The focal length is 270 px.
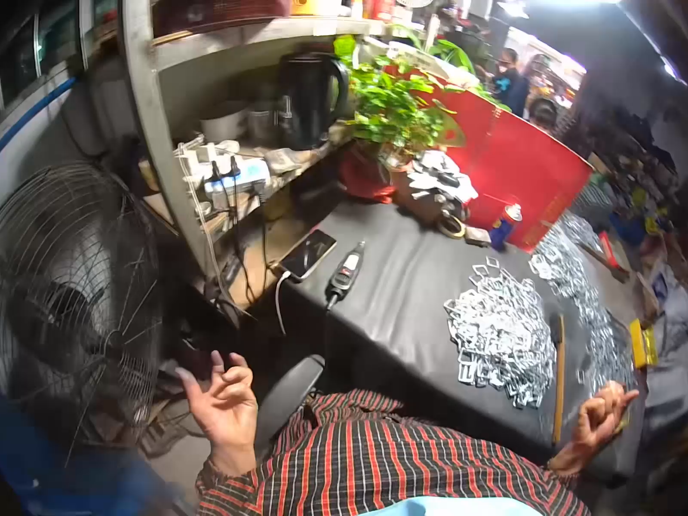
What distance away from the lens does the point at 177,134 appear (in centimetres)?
62.4

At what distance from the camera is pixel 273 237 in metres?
0.917

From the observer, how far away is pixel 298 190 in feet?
3.577

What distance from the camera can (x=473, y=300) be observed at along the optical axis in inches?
25.25

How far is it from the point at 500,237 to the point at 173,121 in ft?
3.731

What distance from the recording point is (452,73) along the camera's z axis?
0.552 meters

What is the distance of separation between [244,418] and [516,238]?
0.936 meters

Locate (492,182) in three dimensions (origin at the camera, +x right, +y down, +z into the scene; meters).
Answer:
(0.439, -0.225, 0.676)

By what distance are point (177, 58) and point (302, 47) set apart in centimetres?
63.3

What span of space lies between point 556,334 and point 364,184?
0.795m

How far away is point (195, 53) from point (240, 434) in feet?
1.658

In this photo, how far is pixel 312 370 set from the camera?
57.2cm

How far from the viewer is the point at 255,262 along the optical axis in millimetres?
826

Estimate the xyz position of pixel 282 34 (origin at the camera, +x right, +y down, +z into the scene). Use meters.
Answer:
(-0.111, -0.397, 0.336)

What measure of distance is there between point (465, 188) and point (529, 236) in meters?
0.326

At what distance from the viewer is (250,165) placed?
544 mm

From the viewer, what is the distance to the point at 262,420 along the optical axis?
19.26 inches

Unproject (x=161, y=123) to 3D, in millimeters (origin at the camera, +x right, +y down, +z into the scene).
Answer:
(-245, -180, 257)
